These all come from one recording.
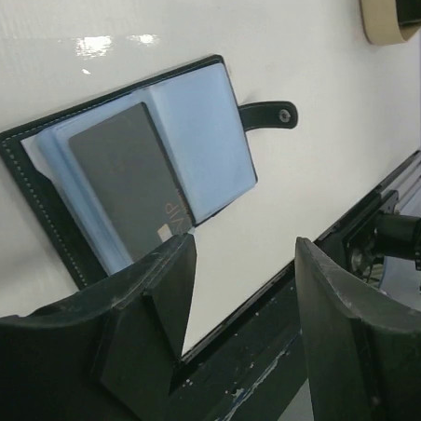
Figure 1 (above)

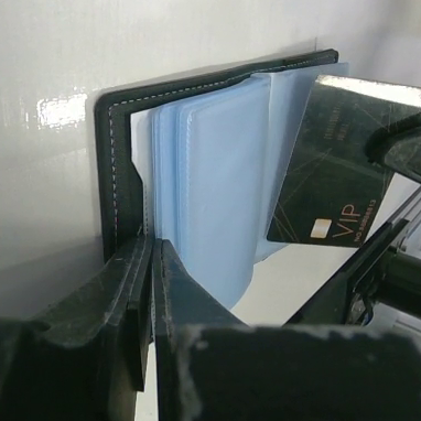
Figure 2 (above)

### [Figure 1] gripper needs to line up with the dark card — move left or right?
Left.

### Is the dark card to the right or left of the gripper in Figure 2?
Right.

